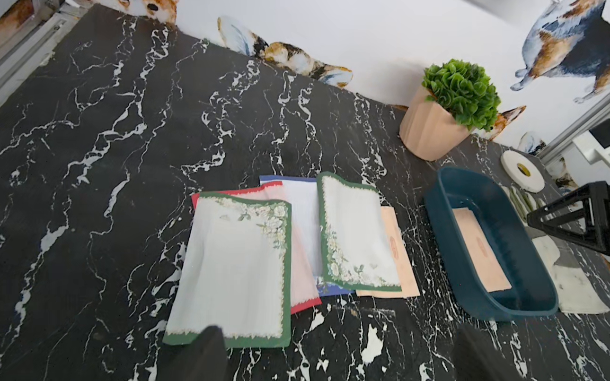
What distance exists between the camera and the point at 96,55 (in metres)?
0.489

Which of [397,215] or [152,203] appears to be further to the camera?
[397,215]

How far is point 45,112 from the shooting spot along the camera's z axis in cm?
41.4

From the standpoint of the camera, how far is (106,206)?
0.378 metres

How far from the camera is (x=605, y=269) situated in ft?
2.114

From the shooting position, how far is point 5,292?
1.022 ft

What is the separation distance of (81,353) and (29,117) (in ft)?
0.871

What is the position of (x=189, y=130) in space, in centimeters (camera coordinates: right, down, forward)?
(-16.2, -8.3, 47.0)

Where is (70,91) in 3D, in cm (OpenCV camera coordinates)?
(-30.0, -12.2, 44.0)

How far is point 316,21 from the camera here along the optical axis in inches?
23.43

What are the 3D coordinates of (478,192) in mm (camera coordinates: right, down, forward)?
(337, 3, 580)

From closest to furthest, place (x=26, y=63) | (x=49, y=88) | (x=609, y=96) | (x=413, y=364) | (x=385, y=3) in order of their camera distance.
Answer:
1. (x=413, y=364)
2. (x=49, y=88)
3. (x=26, y=63)
4. (x=385, y=3)
5. (x=609, y=96)

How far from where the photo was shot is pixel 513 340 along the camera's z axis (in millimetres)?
457

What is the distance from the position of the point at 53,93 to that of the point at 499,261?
0.701 meters

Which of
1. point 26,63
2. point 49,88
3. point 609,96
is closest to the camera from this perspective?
point 49,88

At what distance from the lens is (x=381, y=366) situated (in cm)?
37.7

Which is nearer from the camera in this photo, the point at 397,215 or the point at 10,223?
the point at 10,223

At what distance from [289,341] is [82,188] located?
274mm

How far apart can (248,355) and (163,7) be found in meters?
0.561

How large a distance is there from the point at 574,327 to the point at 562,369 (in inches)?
3.91

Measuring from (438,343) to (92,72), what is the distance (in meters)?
0.586

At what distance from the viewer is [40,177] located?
0.371m

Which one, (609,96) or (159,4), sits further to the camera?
(609,96)
